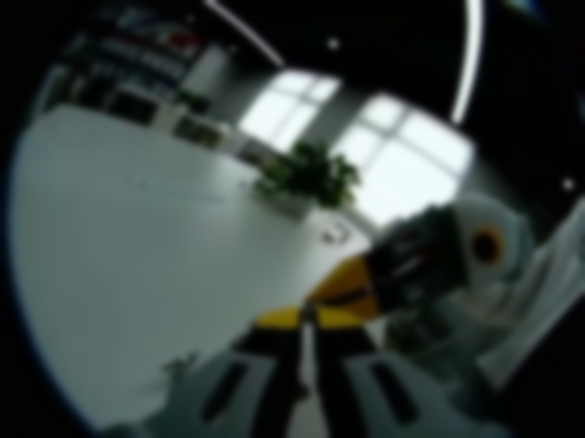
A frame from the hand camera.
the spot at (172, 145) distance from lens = 0.629m
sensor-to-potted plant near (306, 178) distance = 0.830m
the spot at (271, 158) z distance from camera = 2.074m
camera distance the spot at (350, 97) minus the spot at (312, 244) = 1.915m
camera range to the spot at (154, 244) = 0.227m
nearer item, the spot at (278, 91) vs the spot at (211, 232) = The spot at (211, 232)
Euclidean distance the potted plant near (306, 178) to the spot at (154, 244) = 0.686m
